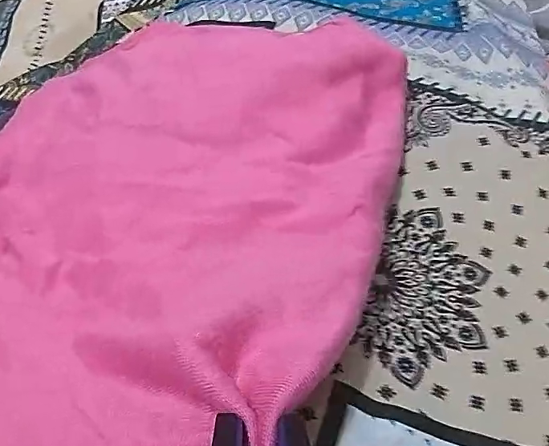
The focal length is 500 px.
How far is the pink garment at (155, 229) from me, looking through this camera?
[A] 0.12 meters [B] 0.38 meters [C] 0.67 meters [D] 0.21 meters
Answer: D
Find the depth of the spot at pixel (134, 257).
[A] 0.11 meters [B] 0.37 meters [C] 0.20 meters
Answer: C
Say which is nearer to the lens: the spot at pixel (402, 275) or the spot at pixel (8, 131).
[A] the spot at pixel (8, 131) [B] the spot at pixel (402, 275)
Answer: B
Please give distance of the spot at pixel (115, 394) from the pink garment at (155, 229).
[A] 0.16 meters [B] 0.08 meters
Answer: B
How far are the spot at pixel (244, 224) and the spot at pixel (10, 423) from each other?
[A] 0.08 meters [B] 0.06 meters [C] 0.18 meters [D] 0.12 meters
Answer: D
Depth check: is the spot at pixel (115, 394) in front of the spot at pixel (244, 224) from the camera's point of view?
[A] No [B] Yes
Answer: B
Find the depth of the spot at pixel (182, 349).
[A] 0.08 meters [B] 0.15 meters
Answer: B
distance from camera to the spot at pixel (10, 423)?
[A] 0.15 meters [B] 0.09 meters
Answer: A
